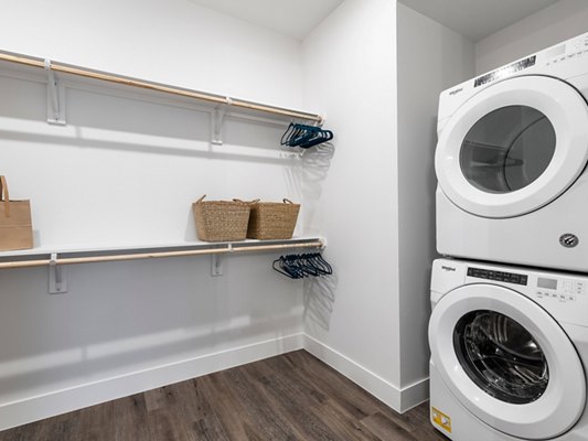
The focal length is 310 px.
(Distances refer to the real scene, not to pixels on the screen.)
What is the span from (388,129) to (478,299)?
870 millimetres

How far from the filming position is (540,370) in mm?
1147

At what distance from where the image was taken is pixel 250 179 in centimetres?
201

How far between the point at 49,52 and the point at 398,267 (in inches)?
78.5

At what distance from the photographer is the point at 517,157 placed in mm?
1254

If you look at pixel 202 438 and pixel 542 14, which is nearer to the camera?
pixel 202 438

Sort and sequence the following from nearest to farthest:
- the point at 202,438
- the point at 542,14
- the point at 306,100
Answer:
1. the point at 202,438
2. the point at 542,14
3. the point at 306,100

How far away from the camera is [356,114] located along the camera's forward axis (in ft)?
5.76

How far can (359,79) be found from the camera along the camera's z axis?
174cm

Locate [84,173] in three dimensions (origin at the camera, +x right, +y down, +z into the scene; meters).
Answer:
(-1.06, -0.24, 1.54)

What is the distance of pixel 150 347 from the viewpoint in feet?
5.61

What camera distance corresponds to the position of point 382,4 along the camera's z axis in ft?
5.20

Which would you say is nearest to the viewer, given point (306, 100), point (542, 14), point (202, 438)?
point (202, 438)

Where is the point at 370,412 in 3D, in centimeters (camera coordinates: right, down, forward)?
(37, 94, 151)

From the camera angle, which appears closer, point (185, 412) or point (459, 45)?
point (185, 412)

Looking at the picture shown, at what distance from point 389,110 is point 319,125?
58 centimetres

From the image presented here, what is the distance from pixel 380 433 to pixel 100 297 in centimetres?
150

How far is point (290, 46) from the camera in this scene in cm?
219

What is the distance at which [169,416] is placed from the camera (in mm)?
1480

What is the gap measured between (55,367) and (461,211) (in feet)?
6.58

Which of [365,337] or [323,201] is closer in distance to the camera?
[365,337]

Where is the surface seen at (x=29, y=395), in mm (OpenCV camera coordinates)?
(-1247, 823, 1427)

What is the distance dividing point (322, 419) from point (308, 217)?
3.96ft
